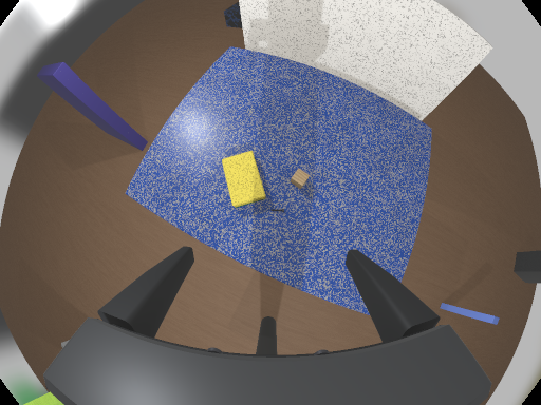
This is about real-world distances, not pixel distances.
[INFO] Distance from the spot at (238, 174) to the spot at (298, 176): 121 millimeters
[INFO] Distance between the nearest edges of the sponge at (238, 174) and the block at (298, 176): 58 millimeters
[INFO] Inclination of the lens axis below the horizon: 78°
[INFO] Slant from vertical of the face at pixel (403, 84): 0°
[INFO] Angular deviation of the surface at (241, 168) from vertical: 90°
